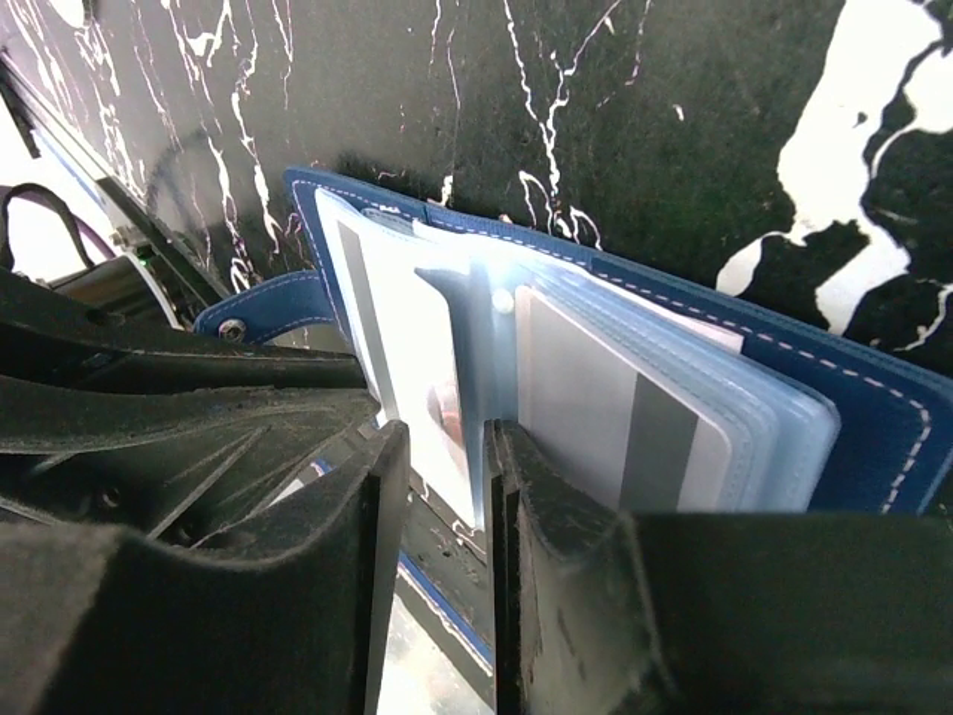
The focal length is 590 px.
side shift to align with the navy-blue bifold card holder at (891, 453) (inches): 2.5 to the right
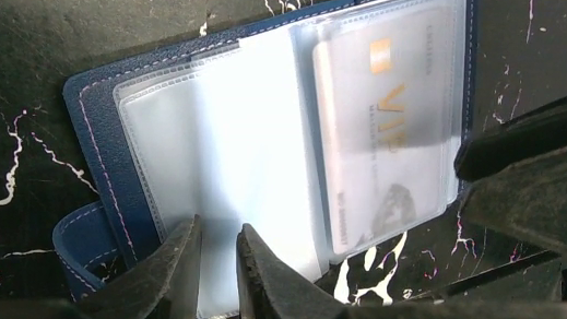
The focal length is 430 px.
side shift to align with the white credit card at (388, 66) (inches): 2.4 to the right
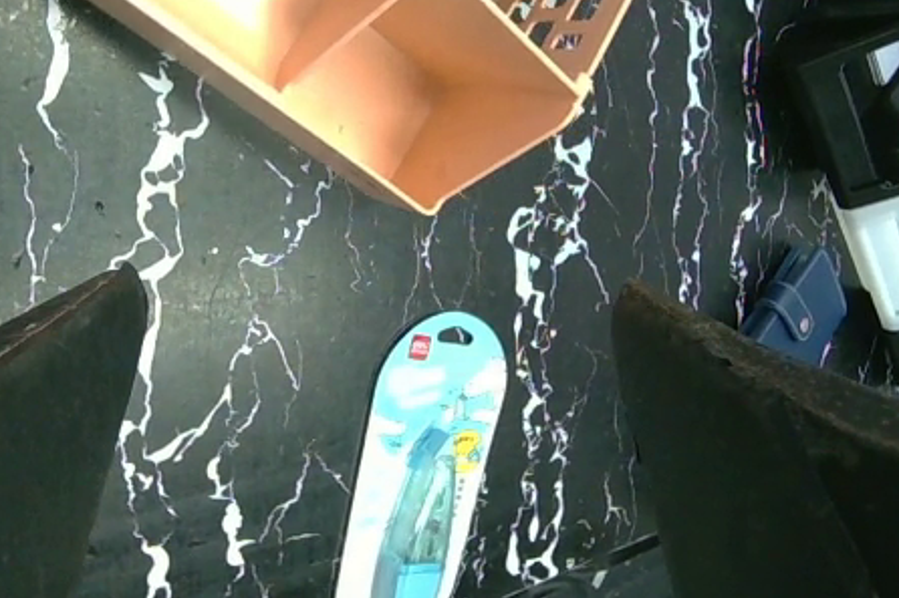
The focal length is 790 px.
side shift to align with the pale blue oval case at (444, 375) (inches): 1.2 to the right
